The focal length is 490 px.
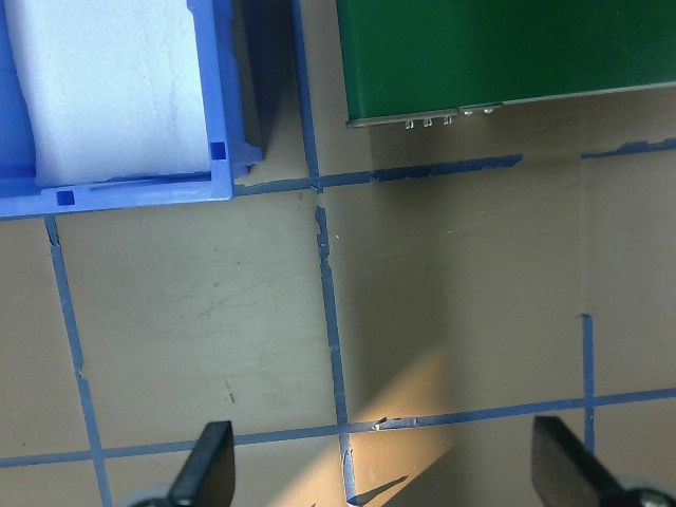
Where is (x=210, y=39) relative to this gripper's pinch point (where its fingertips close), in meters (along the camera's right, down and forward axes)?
(-0.088, -0.183, 0.125)

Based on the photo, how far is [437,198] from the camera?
1.445ft

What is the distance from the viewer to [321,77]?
42.0 centimetres

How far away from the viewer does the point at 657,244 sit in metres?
0.452

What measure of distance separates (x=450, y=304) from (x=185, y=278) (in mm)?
247

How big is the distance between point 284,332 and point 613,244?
0.315 meters

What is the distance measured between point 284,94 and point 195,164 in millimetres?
97

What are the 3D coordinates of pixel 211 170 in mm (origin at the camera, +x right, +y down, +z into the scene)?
(-77, -51, 293)

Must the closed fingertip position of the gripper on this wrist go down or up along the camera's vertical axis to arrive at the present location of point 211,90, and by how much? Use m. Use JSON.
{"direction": "up", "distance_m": 0.156}

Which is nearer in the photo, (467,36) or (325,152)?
(467,36)

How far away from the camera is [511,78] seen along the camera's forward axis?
13.97 inches

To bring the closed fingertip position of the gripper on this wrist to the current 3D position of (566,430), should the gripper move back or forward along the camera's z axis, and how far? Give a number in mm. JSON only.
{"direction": "back", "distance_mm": 27}

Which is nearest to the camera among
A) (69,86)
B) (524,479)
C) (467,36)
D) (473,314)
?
(467,36)

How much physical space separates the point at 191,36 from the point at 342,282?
0.786 feet

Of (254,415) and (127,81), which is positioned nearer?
(127,81)

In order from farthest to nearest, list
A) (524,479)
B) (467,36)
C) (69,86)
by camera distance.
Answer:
(524,479) → (69,86) → (467,36)

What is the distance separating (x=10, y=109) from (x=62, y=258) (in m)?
0.133

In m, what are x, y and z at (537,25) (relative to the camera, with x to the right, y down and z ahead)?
(0.141, -0.165, 0.351)

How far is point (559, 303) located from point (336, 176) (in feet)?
0.788

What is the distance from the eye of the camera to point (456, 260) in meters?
0.451

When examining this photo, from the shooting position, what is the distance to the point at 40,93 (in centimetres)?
38.8

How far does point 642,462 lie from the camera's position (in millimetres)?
491

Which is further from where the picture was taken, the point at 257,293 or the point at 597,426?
the point at 597,426

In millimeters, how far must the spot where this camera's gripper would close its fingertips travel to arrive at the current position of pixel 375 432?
341

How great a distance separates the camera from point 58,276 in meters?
0.447

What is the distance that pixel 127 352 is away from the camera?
46.1 centimetres

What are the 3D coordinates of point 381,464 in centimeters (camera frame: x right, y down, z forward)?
(4.1, 20.7, 48.6)
